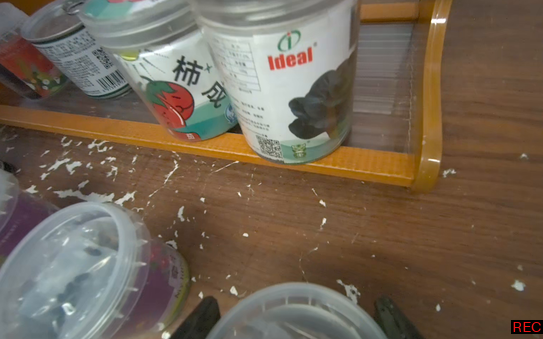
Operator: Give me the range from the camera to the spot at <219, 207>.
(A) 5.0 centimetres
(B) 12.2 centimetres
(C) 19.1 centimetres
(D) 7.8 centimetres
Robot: (C)
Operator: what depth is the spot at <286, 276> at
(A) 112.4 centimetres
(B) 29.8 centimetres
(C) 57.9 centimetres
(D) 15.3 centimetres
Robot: (D)
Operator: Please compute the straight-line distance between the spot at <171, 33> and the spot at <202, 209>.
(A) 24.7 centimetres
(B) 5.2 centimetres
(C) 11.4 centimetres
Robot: (C)
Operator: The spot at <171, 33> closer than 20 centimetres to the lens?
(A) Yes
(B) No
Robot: (A)
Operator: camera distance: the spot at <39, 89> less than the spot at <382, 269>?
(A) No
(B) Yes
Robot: (A)
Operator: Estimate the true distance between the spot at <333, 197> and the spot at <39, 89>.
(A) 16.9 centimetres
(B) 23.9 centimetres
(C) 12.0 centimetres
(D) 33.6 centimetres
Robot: (D)
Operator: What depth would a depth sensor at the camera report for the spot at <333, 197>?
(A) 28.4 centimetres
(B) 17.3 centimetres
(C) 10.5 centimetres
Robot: (B)
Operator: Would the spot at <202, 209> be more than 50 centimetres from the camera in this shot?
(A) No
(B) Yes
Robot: (A)
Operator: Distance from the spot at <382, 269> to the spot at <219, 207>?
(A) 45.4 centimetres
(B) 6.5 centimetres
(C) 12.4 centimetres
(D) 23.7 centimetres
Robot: (C)
